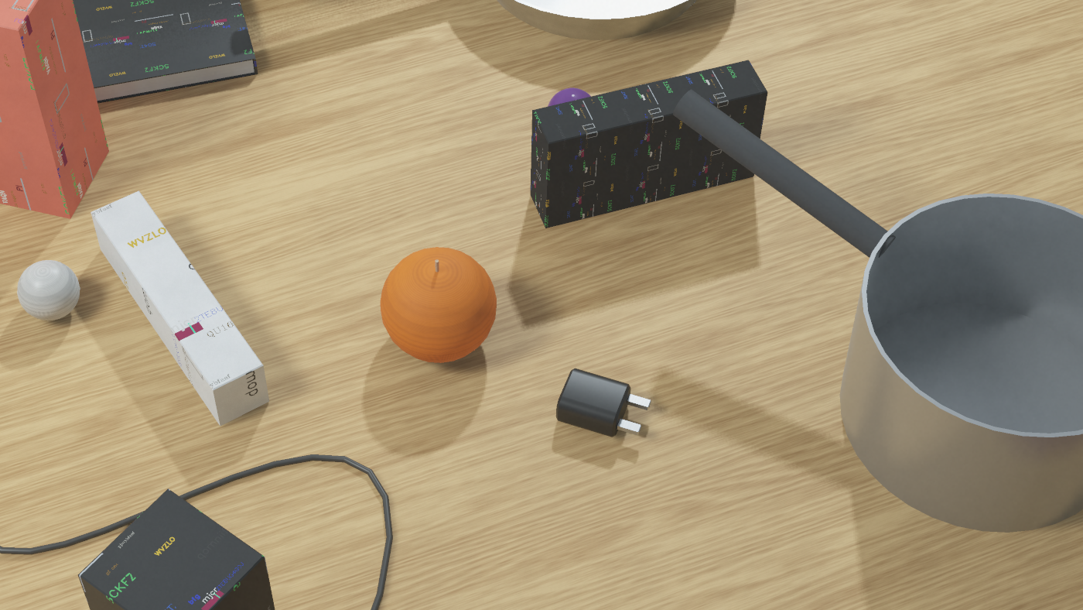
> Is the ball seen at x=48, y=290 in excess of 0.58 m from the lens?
Yes.
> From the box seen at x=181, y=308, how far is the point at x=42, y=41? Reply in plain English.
A straight line from the box seen at x=181, y=308 to the point at x=42, y=41 would be 0.2 m long.
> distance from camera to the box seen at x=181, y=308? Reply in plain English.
Along the camera's viewing axis, the box seen at x=181, y=308 is 1.2 m out.
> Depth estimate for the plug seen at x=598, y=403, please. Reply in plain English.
In this image, the depth of the plug seen at x=598, y=403 is roughly 1.2 m.
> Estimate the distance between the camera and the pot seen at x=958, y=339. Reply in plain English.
The range from the camera to the pot seen at x=958, y=339 is 1.3 m.
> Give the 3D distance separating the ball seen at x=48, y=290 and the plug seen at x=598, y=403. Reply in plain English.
Between the ball seen at x=48, y=290 and the plug seen at x=598, y=403, the distance is 0.4 m.
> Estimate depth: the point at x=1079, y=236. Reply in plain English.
The point at x=1079, y=236 appears at a camera distance of 1.2 m.
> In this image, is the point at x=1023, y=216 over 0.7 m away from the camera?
Yes.
